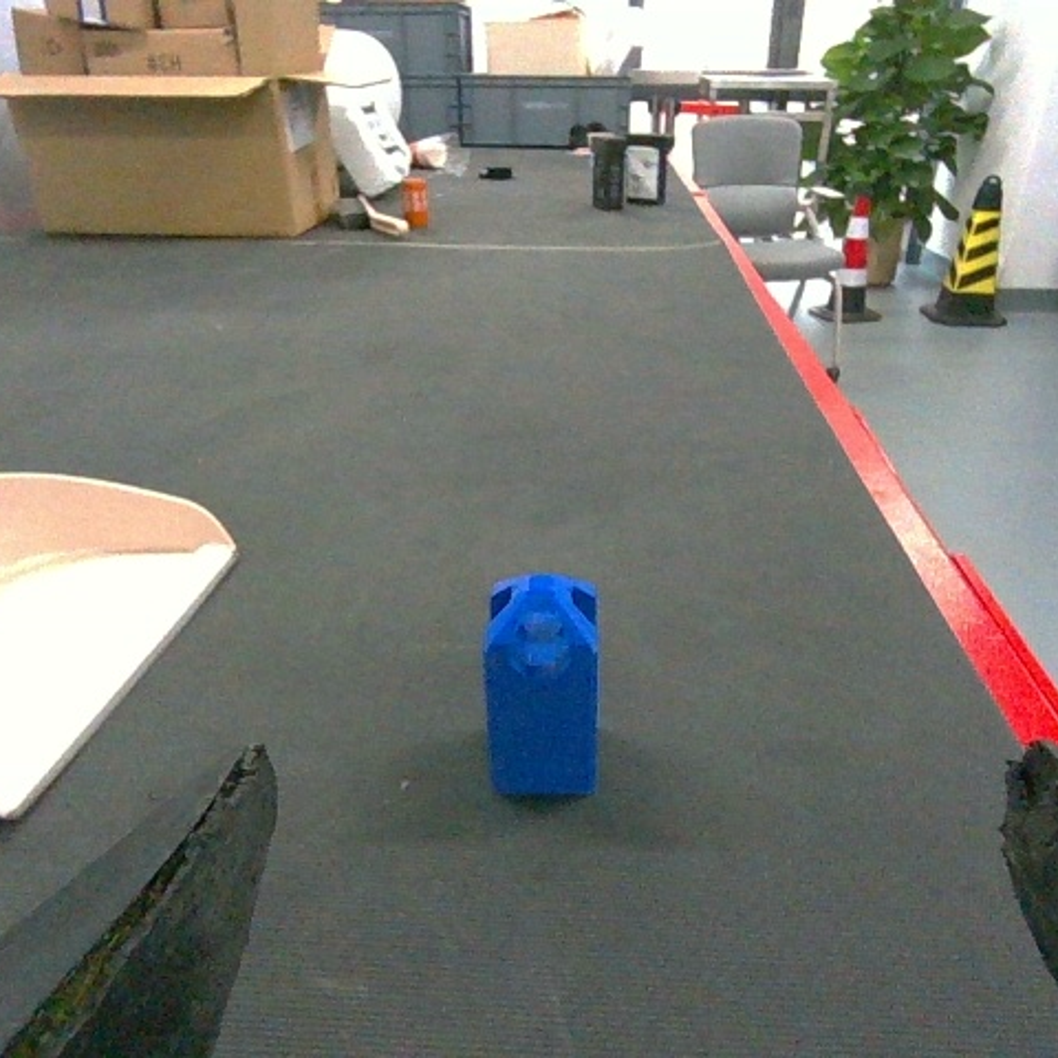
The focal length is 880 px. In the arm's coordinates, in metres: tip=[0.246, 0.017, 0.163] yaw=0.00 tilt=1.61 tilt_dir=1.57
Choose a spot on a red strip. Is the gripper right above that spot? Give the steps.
Red strip: pixel (1030, 699)
Spot straight below the gripper: below the image
Offset right in the image ≈ 0.222 m
Offset up in the image ≈ 0.273 m
Image right, in the arm's axes = (cos(yaw), sin(yaw)) = (cos(0.00), sin(0.00)) = (1.000, 0.000)
Image up, in the arm's axes = (-sin(yaw), cos(yaw)) = (0.000, 1.000)
Move = offset right · image right + offset up · image up = 0.222 · (1.000, 0.000) + 0.273 · (0.000, 1.000) = (0.222, 0.273) m
Target = tip + move = (0.246, 0.017) + (0.222, 0.273) = (0.468, 0.290) m
Length of the move = √(0.222² + 0.273²) = 0.352 m
Lined up (within 0.02 m)? 0.352 ≥ 0.02, so no
